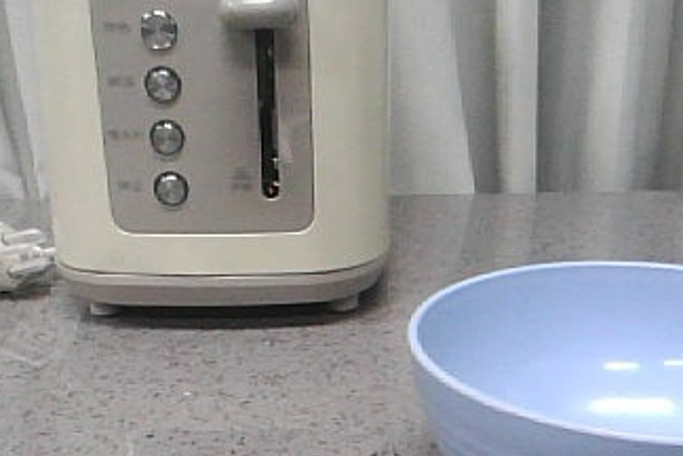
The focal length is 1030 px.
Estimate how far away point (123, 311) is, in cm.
47.1
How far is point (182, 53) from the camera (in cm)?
40.2
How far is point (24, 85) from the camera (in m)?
0.642
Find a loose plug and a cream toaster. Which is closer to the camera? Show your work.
Loose plug: at (1, 254), depth: about 47.8 cm
Cream toaster: at (209, 91), depth: about 40.7 cm
Compare the depths: 40.7 < 47.8
Closer: cream toaster
